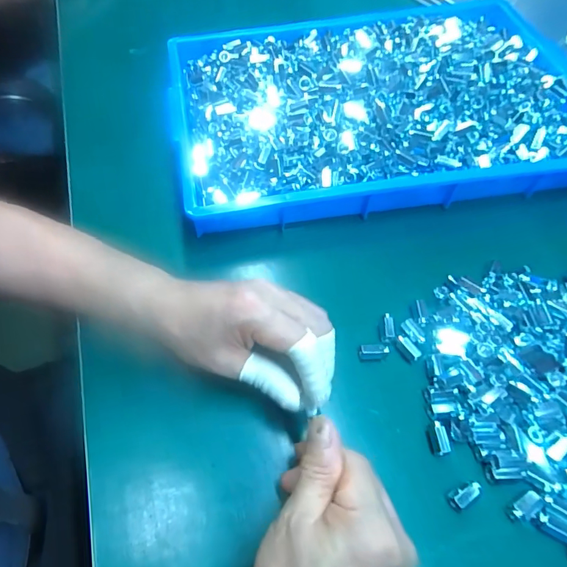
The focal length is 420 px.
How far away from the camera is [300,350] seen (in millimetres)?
275

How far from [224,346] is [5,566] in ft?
0.928

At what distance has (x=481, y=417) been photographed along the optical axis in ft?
1.091

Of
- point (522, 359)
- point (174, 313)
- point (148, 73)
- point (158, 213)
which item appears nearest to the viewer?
point (174, 313)

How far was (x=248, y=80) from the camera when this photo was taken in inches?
17.36

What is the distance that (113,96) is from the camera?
0.753 metres

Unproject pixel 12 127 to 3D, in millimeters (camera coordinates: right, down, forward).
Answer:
(-565, -326, 799)

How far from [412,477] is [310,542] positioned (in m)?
0.117

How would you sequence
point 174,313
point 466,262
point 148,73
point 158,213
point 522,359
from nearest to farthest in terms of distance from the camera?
point 174,313, point 522,359, point 466,262, point 148,73, point 158,213

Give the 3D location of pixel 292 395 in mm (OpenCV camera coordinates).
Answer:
(3, 76, 294)

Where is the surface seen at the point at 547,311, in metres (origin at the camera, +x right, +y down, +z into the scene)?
(0.199, 0.022, 0.370)

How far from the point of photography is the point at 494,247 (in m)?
0.419

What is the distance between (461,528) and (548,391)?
11.6 cm

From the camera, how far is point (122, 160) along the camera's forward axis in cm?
80.0

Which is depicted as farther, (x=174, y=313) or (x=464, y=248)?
(x=464, y=248)

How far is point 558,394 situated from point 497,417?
0.152 ft

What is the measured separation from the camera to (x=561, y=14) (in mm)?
531

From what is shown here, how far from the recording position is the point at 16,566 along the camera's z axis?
0.343m

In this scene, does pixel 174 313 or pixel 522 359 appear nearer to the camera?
pixel 174 313

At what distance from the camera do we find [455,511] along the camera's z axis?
30.9 centimetres

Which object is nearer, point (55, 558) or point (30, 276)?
point (30, 276)

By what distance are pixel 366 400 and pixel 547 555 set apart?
0.138 m

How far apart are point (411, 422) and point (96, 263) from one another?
10.66 inches
